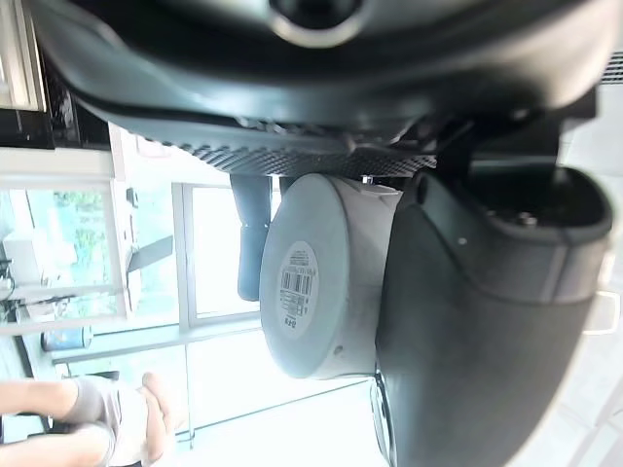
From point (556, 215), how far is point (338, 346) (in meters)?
0.052

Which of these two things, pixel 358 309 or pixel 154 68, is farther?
pixel 358 309

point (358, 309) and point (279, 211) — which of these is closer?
point (358, 309)

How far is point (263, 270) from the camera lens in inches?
4.54

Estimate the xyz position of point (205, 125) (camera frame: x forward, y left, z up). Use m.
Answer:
(0.053, 0.021, 0.022)

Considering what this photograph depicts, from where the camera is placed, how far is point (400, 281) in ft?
0.203

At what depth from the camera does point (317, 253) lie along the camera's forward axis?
0.270ft

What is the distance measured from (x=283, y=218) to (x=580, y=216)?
3.23 inches

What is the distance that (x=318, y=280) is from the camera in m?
0.080

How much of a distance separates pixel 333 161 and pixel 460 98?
47 millimetres

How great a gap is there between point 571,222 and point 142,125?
2.92 inches

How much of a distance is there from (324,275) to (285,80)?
0.048 m

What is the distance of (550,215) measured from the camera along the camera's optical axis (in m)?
0.045

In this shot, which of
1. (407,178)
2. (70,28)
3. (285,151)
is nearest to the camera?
(70,28)

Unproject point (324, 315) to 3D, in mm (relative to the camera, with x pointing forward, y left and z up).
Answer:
(76, 0, -17)

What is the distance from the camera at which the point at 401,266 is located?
61 mm

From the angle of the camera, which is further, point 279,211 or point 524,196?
point 279,211

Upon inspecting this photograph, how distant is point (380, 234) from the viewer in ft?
0.240

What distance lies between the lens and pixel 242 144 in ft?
0.204

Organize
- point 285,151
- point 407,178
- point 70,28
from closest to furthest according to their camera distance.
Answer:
point 70,28
point 285,151
point 407,178

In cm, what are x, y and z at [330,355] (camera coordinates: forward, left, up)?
(7.3, -0.2, -2.7)

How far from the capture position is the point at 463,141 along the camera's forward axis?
0.052m

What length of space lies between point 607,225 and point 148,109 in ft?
0.243
